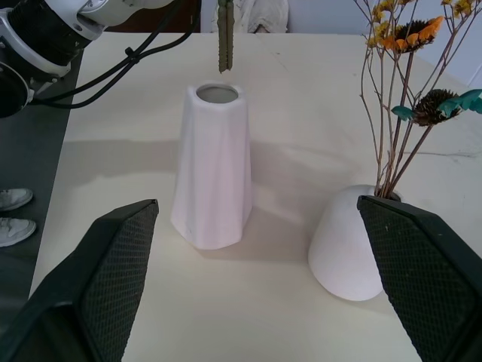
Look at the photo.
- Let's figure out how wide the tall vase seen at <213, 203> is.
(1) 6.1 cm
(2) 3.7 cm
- 1
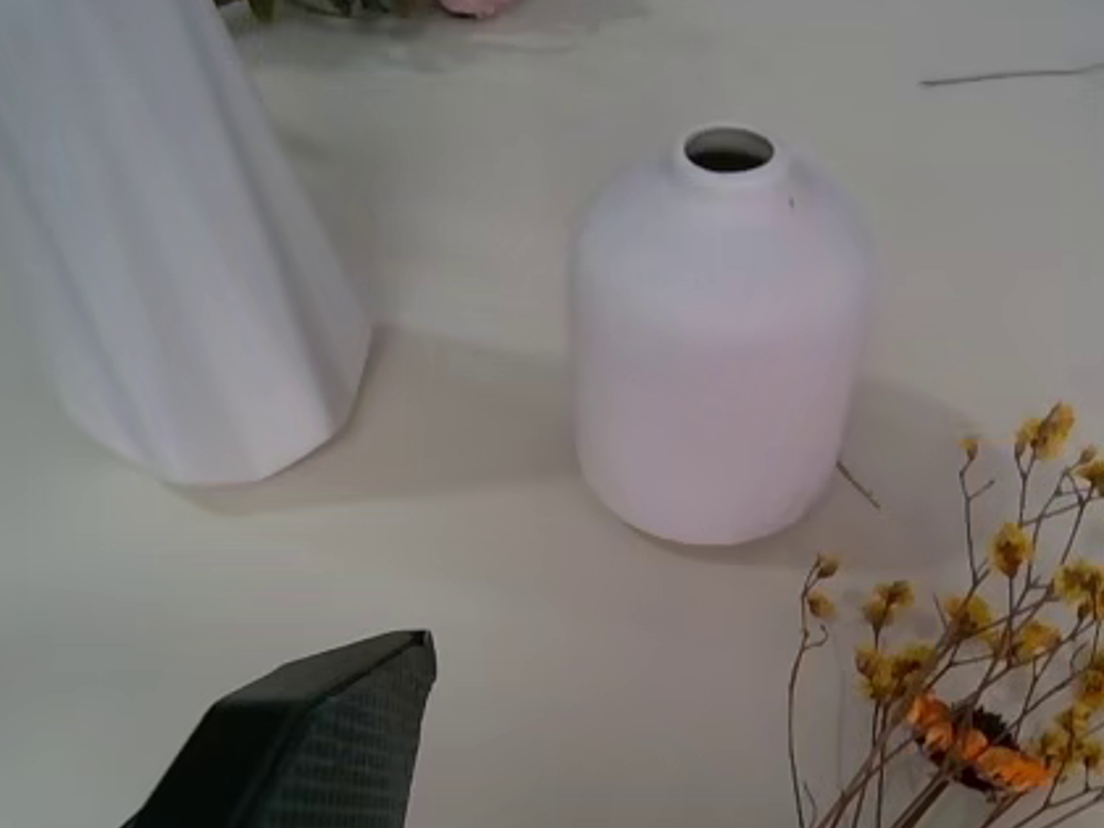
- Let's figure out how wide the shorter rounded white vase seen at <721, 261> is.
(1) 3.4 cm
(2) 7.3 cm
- 2
